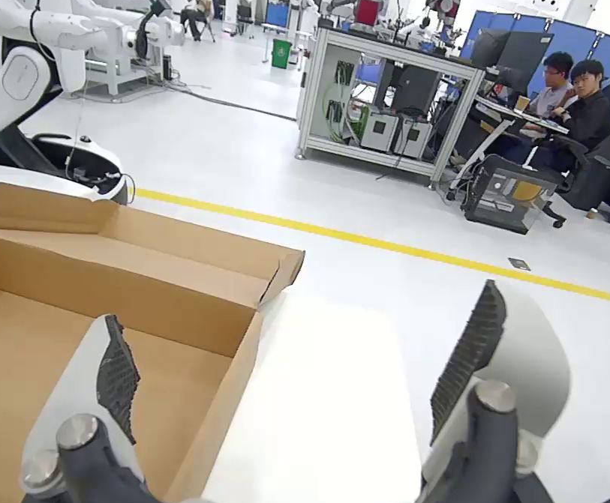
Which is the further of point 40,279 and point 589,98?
point 589,98

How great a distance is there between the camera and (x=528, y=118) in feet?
8.271

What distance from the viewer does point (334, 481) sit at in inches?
10.23

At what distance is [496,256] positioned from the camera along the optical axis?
2.282 meters

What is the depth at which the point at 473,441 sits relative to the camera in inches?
2.79

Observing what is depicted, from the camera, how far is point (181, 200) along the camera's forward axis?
208.9cm

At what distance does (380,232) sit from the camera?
2.229m

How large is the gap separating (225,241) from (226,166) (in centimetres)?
215.4

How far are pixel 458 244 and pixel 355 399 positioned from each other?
219.0 centimetres

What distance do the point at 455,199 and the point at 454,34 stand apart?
1.327 m

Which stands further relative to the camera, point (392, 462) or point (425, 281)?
point (425, 281)

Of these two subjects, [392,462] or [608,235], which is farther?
[608,235]

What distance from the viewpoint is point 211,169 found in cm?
248.1

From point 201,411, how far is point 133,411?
0.054 meters

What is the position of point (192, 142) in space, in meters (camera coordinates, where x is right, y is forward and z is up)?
(-0.883, 2.821, 0.804)

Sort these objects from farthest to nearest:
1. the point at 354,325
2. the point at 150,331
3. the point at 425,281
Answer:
the point at 425,281
the point at 354,325
the point at 150,331

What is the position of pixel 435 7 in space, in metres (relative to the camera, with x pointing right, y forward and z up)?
(0.968, 2.856, 1.845)

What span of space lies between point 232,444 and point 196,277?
188 millimetres

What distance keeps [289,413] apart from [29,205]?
385 mm

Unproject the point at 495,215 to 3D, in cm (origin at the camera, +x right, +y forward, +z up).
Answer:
(140.4, 271.2, 26.5)

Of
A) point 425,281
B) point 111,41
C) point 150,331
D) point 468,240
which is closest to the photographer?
point 150,331

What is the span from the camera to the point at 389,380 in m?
0.359

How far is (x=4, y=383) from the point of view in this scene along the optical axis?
282 mm
